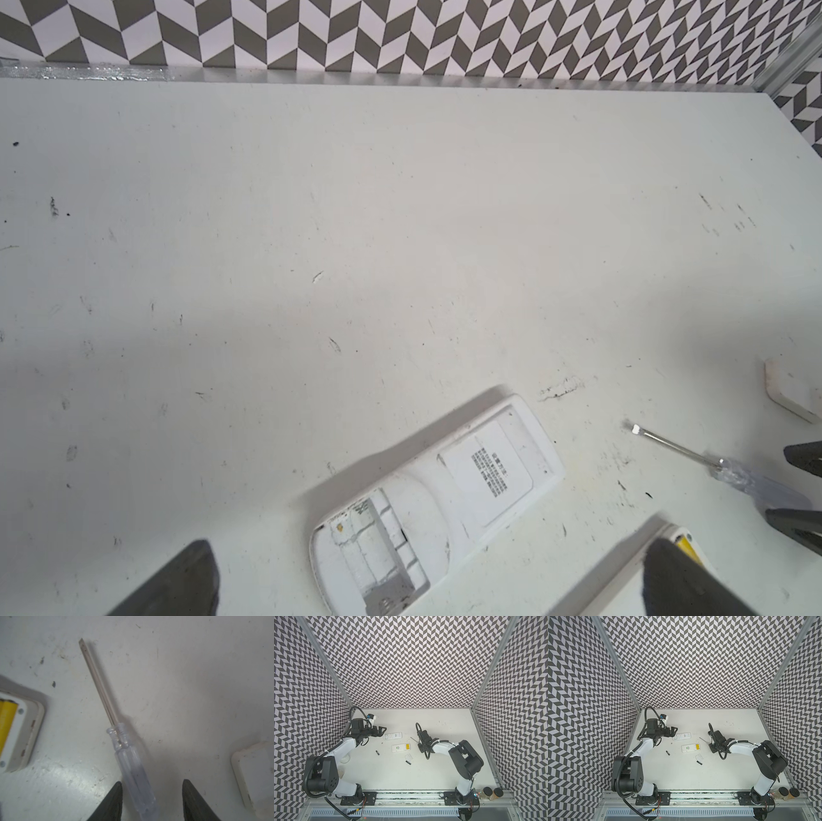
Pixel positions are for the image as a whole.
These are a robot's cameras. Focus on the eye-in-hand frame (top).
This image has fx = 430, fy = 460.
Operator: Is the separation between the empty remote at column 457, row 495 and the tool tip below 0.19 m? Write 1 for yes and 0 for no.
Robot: 1
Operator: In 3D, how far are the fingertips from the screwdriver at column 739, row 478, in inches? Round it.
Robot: 13 in.
